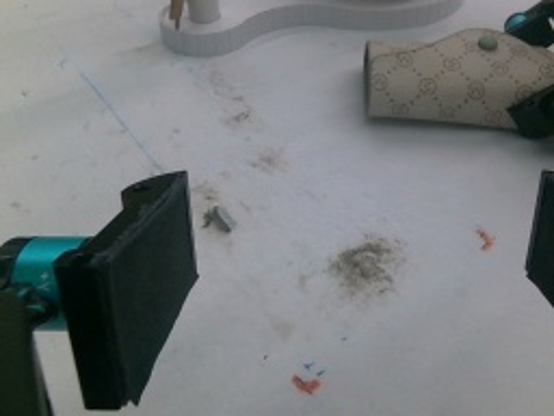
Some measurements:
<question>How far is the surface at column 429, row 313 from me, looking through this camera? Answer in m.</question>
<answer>Somewhere near 0.174 metres.</answer>
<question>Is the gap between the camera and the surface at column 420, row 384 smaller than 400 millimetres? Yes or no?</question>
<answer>yes</answer>
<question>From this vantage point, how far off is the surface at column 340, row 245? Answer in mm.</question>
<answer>It's 197 millimetres away.</answer>
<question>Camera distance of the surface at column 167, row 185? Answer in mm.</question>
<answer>Roughly 98 millimetres from the viewpoint.</answer>
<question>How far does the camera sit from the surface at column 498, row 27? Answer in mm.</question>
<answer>Estimated at 324 millimetres.</answer>
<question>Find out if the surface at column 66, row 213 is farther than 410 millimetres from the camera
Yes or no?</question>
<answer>no</answer>
